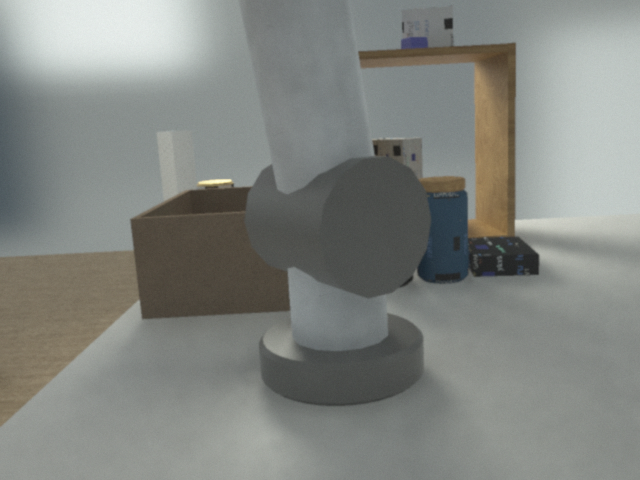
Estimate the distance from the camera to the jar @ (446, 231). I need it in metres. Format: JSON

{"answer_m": 0.778}

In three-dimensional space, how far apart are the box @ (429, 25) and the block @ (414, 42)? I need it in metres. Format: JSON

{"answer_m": 0.096}

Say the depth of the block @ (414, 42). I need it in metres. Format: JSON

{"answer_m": 0.971}

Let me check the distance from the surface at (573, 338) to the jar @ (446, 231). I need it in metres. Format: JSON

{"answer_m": 0.235}

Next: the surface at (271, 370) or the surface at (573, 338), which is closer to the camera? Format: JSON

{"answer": "surface at (271, 370)"}

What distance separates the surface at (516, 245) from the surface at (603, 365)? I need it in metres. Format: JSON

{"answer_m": 0.361}

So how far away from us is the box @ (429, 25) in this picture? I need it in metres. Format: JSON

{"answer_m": 1.043}

